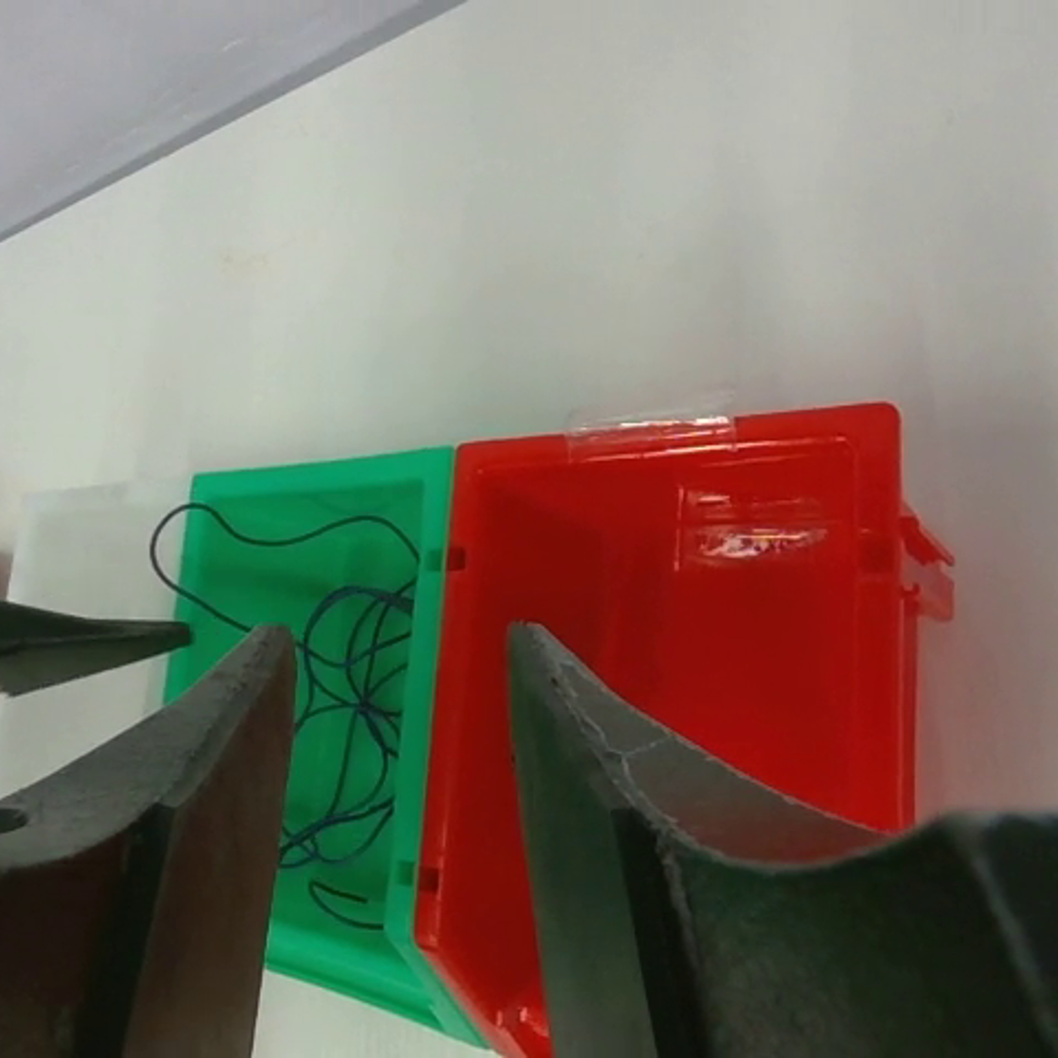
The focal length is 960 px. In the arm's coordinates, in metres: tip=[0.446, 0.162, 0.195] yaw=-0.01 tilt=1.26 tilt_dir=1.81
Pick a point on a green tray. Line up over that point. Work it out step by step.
Green tray: at (263, 585)
Spot straight below the gripper: (768, 721)
Error right in the image ≈ -0.168 m
Error up in the image ≈ 0.056 m
Image right, in the arm's axes = (cos(yaw), sin(yaw)) = (cos(-0.01), sin(-0.01)) = (1.000, -0.010)
Image up, in the arm's axes = (-sin(yaw), cos(yaw)) = (0.010, 1.000)
Move = error right × image right + error up × image up = -0.168 × (1.000, -0.010) + 0.056 × (0.010, 1.000) = (-0.167, 0.058) m
Goal = tip + move = (0.446, 0.162) + (-0.167, 0.058) = (0.279, 0.220) m
Distance to move = √((-0.167)² + 0.058²) = 0.177 m
Already lined up (within 0.02 m)? 0.177 ≥ 0.02, so no
